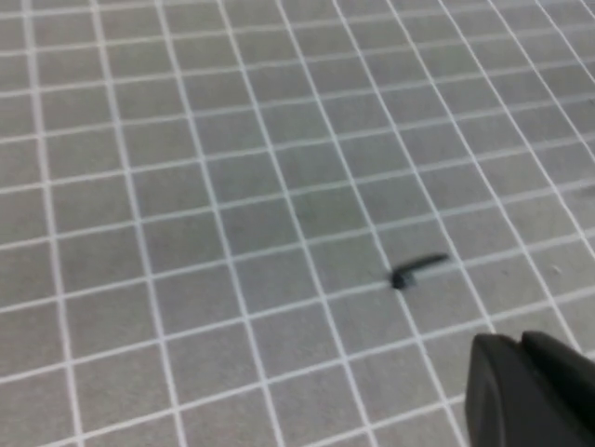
- Determine whether point (588,24) or the cap seen at (401,277) is closer to the camera.
= cap seen at (401,277)
- distance from camera to point (559,401)? (Unit: millimetres) Roughly is fine. Just the number.
= 81
- Please tell me whether point (125,127) or point (585,126) is farther from the camera.
= point (585,126)
- closer one? point (277,13) / point (453,223)
= point (453,223)
- What is the Euclidean distance between the cap seen at (401,277) and point (125,127)? (Unit: millimetres) Roughly is fine. Just the number.
= 187
